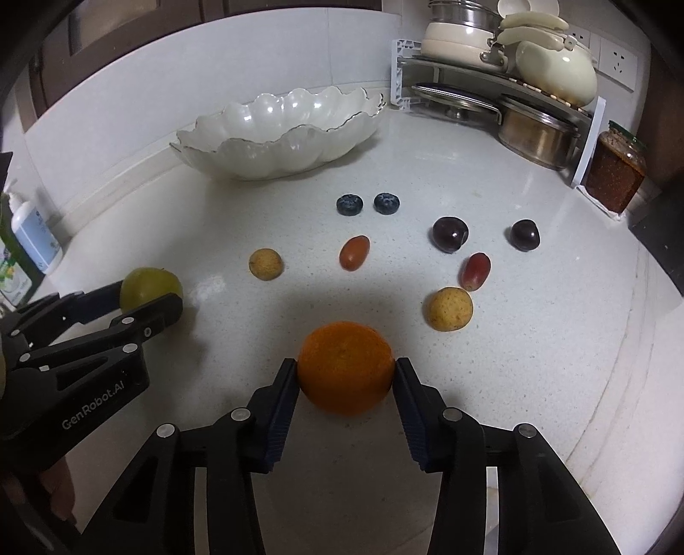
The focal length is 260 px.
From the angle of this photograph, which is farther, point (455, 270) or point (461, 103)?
point (461, 103)

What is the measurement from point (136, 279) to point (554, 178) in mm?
523

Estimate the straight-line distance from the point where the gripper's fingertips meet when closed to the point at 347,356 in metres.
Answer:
0.028

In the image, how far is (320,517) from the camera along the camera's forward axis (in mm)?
92

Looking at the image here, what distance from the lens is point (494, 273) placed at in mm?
177

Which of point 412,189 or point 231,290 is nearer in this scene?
point 231,290

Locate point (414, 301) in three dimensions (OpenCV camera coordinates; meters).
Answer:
(0.044, 0.005, 0.166)

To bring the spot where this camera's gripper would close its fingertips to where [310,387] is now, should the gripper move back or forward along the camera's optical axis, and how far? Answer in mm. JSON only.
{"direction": "back", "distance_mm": 26}

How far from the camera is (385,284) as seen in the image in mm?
175

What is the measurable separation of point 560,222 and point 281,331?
0.310m

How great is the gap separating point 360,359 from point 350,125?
0.219 meters

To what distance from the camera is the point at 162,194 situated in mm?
290

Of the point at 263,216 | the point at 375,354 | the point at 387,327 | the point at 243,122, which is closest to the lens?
the point at 375,354

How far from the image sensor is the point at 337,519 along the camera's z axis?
3.58 inches

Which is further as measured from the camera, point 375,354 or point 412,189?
point 412,189

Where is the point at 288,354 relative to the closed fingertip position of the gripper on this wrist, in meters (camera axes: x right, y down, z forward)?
(-0.034, -0.001, 0.018)

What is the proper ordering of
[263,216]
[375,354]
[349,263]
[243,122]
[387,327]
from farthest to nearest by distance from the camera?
[243,122], [263,216], [349,263], [387,327], [375,354]

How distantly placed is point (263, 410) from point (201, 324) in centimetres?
11.3

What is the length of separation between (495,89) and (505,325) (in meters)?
0.611

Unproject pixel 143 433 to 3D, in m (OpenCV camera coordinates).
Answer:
(-0.129, 0.089, 0.112)

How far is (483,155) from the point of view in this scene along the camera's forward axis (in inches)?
12.43

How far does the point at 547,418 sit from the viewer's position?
0.109m

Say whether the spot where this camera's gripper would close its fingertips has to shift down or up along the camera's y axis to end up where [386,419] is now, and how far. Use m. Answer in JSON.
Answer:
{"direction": "down", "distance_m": 0.028}

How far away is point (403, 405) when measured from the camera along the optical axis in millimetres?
90

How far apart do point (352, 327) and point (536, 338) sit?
0.130 m

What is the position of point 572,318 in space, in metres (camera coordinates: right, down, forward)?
(0.176, 0.020, 0.148)

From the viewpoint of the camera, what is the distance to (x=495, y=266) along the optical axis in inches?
7.13
